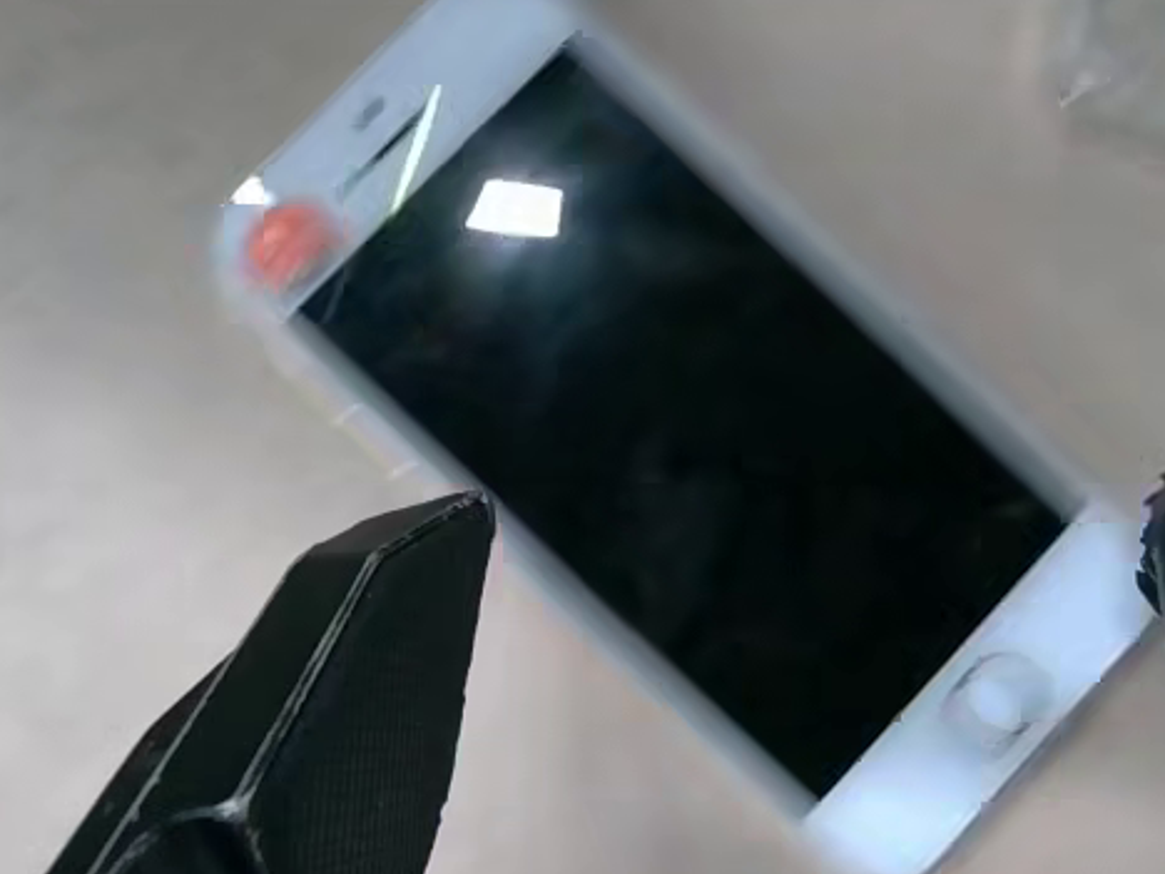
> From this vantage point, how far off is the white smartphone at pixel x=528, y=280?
12.1 cm
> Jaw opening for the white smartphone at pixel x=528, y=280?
5.4 cm
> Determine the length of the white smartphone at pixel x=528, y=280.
11.7 cm
